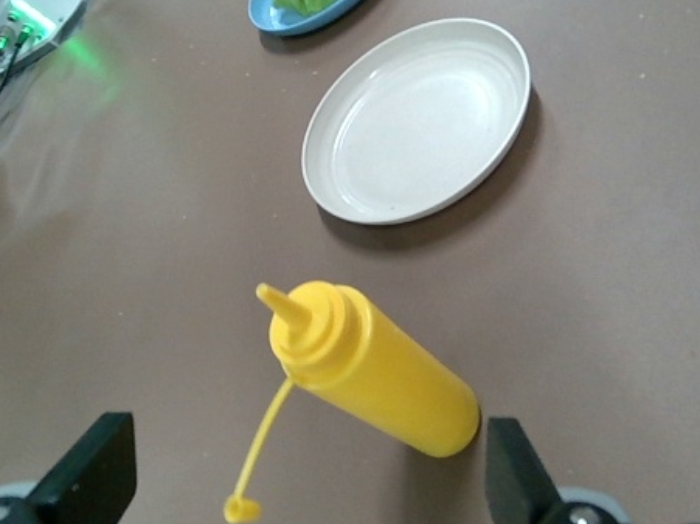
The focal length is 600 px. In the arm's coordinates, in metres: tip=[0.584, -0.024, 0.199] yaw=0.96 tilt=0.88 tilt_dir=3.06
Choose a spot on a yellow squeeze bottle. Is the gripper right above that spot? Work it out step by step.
Yellow squeeze bottle: at (340, 349)
Going straight down, the gripper lands at: (536, 516)
Gap right in the picture ~ -0.027 m
Gap up in the picture ~ 0.048 m
Picture right, in the arm's axes = (cos(yaw), sin(yaw)) = (cos(0.96), sin(0.96)) = (0.574, 0.819)
Picture up, in the arm's axes = (-sin(yaw), cos(yaw)) = (-0.819, 0.574)
Move = gap right * picture right + gap up * picture up = -0.027 * (0.574, 0.819) + 0.048 * (-0.819, 0.574) = (-0.055, 0.005) m
New position = tip + move = (0.584, -0.024) + (-0.055, 0.005) = (0.529, -0.019) m
Distance to move = sqrt((-0.055)**2 + 0.005**2) = 0.055 m
Lined up (within 0.02 m)? 0.055 >= 0.02, so no
